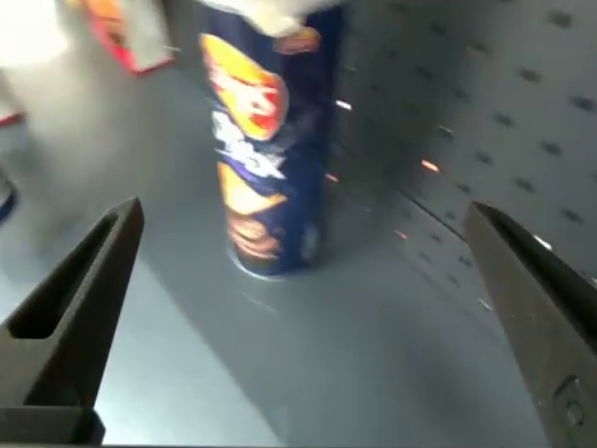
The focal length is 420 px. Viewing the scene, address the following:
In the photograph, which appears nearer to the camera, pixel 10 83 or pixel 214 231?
pixel 214 231

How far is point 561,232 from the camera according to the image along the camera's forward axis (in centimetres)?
23.9

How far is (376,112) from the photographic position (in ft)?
0.895

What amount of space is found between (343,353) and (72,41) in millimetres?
469

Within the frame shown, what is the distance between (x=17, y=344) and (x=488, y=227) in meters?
0.108

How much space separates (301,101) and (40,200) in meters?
0.278

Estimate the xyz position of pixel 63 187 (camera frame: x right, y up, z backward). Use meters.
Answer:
(-0.209, 0.032, -0.360)

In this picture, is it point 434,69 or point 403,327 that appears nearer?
point 434,69

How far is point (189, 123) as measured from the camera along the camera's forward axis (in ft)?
1.350

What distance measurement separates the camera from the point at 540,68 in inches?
7.68

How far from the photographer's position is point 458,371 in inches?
11.00

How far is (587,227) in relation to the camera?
0.227 m

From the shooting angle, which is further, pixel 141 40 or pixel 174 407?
pixel 141 40

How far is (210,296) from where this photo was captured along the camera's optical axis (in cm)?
31.1

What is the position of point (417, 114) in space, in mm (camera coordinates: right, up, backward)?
(71, 65, -253)

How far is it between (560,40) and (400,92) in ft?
0.279

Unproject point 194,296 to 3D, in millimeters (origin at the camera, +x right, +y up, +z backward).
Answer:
(-78, -54, -310)

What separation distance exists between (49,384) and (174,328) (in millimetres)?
236

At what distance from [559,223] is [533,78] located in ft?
0.277

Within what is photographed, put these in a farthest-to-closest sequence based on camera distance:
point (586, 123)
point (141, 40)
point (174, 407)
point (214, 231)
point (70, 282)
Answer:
1. point (141, 40)
2. point (214, 231)
3. point (174, 407)
4. point (586, 123)
5. point (70, 282)

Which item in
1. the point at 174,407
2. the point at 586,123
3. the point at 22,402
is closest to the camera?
the point at 22,402

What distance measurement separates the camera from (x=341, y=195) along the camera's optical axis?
1.173 ft

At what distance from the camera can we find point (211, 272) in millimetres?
322
